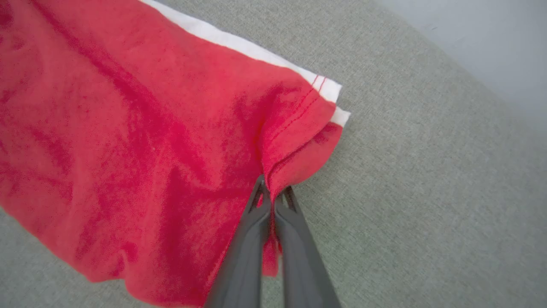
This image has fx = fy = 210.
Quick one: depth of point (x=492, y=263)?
I'd say 0.140 metres.
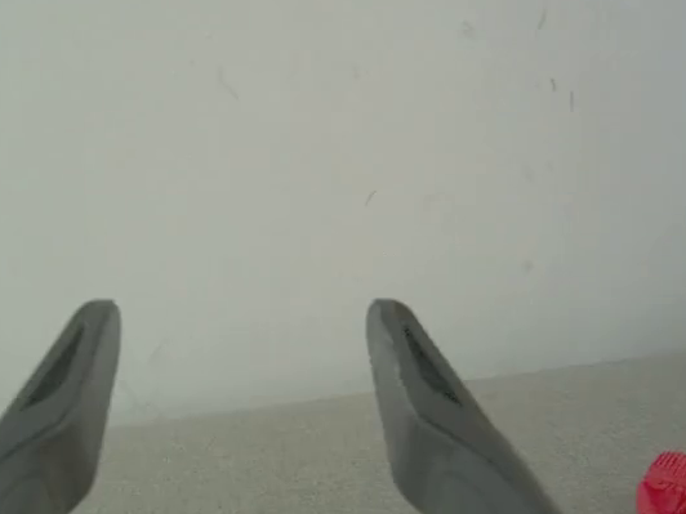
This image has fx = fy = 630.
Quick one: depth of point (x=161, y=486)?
I'd say 0.384 metres.
